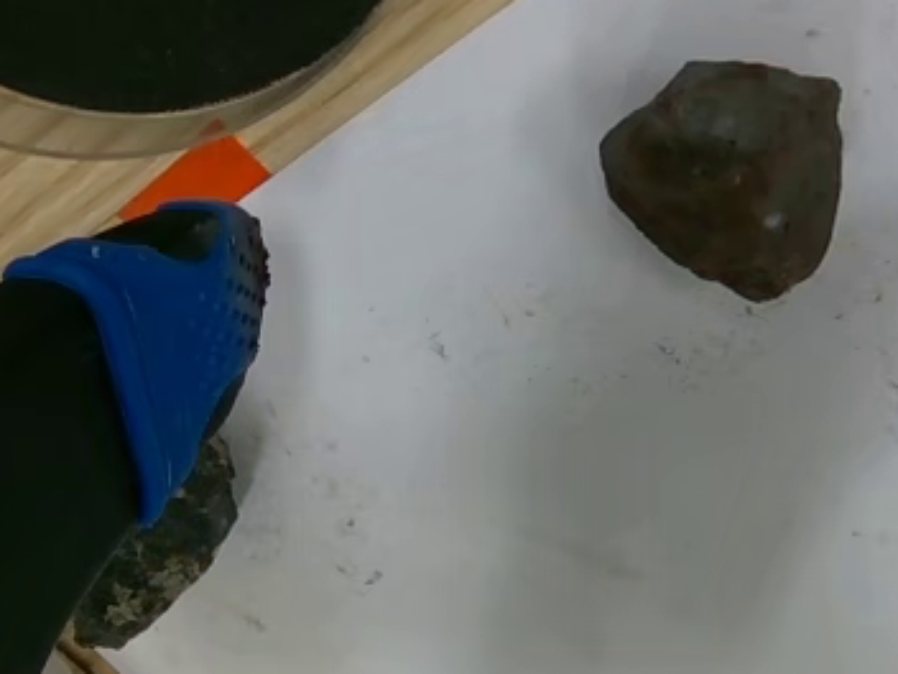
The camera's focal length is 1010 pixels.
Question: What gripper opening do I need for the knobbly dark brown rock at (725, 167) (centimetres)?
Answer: ~2.5cm.

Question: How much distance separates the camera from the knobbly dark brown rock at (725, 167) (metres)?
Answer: ~0.095m.

